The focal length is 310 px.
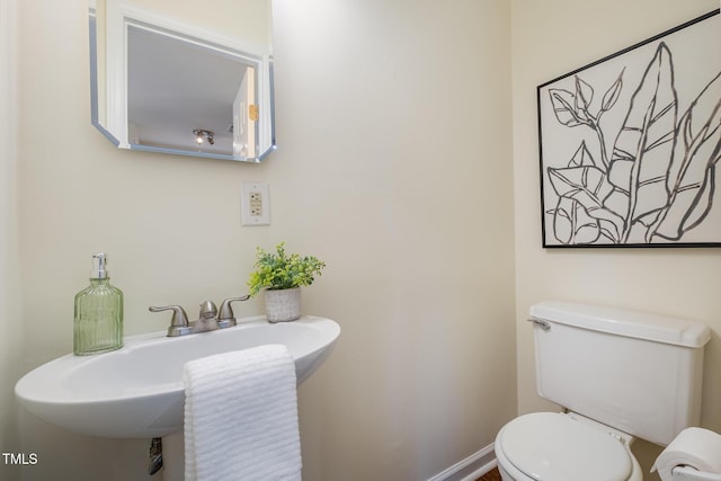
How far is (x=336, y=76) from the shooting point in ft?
3.56

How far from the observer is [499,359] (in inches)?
59.4

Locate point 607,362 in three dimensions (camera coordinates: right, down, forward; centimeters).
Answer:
(87, 43, 108)

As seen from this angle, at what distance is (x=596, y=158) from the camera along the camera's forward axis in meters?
1.27

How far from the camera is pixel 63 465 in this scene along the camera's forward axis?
2.24ft

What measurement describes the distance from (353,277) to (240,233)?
0.41 metres

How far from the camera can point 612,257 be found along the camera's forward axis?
125 cm

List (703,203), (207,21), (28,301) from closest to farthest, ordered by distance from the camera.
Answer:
(28,301), (207,21), (703,203)

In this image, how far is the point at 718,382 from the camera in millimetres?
1026

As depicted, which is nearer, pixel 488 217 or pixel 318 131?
pixel 318 131

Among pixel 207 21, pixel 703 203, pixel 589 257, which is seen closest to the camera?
pixel 207 21

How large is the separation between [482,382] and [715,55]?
4.82 feet

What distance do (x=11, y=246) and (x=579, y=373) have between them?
5.59ft

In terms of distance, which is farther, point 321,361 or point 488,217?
point 488,217

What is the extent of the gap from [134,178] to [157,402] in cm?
57

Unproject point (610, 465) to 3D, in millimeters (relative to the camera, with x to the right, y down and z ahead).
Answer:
(684, 618, 839)

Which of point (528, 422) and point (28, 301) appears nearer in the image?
point (28, 301)

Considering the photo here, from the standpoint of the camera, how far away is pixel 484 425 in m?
1.46

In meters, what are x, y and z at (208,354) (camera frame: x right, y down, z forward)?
(-0.38, 0.29, 0.77)

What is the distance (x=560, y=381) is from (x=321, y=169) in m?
1.22

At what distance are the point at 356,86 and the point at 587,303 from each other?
1.31 meters

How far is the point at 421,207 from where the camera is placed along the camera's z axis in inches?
49.7

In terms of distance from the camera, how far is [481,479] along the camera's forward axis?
1407mm
